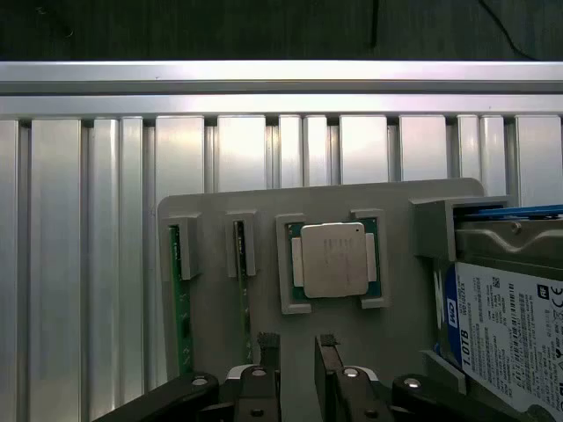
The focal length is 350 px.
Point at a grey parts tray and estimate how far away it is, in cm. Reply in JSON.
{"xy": [395, 334], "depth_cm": 21.5}
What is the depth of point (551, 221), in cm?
12.4
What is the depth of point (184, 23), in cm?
106.6
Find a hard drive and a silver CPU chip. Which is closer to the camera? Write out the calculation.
Hard drive: at (510, 324), depth ≈ 14.4 cm
Silver CPU chip: at (330, 259), depth ≈ 20.1 cm
Depths: 14.4 < 20.1
Closer: hard drive
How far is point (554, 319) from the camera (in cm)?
12.2
